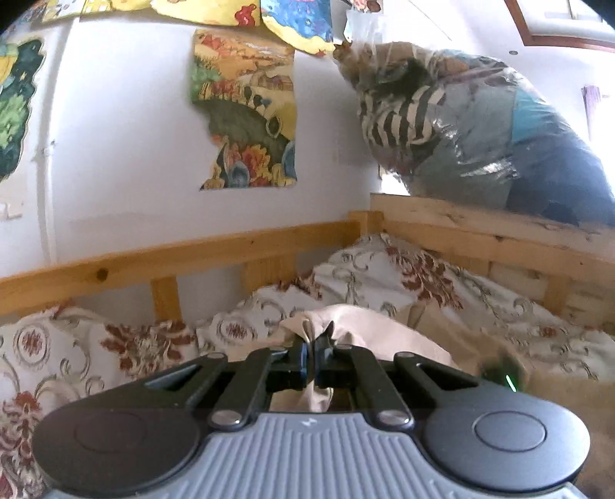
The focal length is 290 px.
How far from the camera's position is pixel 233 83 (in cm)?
50.2

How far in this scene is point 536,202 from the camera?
0.40 metres

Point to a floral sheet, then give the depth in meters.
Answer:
(415, 276), 0.531 meters

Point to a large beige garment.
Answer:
(388, 334)

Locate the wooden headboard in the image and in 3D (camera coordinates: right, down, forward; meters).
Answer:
(500, 234), at (0.402, -0.068, 0.510)

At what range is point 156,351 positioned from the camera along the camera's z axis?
0.39 metres

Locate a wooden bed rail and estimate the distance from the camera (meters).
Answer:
(192, 257), 0.469 meters

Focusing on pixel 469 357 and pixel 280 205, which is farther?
pixel 280 205

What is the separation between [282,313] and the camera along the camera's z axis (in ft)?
1.64

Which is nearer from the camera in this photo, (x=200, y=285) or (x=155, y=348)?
(x=155, y=348)

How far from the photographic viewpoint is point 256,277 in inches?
22.01

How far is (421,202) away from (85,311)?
0.74 meters

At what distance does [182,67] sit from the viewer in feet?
1.39

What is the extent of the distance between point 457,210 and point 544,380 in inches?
16.89

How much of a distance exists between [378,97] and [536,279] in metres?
0.53

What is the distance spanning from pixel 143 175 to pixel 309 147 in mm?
398

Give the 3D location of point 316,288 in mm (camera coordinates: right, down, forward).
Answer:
(12, 39, 531)

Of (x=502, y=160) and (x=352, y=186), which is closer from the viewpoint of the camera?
(x=502, y=160)

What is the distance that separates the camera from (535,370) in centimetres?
28.8

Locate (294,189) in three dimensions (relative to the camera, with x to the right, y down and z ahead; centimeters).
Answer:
(-3.8, -18.2, 65.9)

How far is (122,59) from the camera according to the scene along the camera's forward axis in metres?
0.34
